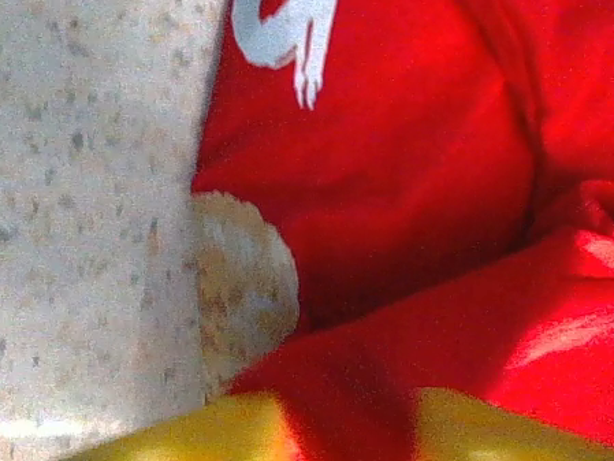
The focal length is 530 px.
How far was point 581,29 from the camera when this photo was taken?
0.527 ft

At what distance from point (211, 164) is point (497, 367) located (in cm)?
9.4

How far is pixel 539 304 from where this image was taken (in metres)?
0.167

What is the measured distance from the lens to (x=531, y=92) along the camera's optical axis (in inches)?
6.29

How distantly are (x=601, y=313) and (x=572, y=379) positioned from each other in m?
0.047

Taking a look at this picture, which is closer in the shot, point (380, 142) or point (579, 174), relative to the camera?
point (380, 142)

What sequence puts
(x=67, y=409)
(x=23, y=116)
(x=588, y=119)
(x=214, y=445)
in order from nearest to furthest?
(x=214, y=445) → (x=23, y=116) → (x=67, y=409) → (x=588, y=119)

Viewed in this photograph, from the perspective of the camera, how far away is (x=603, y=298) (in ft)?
0.584

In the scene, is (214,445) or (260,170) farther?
(260,170)

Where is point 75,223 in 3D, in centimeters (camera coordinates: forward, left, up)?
(12.4, 5.2, 0.2)

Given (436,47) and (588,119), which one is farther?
(588,119)

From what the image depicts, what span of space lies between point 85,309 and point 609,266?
164 mm

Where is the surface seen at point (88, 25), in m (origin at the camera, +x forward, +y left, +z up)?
(0.112, 0.045, 0.043)

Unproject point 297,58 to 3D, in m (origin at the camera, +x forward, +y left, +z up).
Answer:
(0.127, 0.002, 0.041)

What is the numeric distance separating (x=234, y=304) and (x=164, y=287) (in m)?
0.018

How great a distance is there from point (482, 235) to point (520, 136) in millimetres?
34

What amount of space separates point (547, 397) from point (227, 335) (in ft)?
0.468

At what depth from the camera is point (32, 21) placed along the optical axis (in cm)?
10.8

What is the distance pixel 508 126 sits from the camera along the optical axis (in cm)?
16.2

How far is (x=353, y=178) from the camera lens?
14.3 cm

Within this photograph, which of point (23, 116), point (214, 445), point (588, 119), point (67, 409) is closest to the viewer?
point (214, 445)

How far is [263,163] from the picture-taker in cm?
13.1

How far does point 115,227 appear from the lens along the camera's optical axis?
0.128m
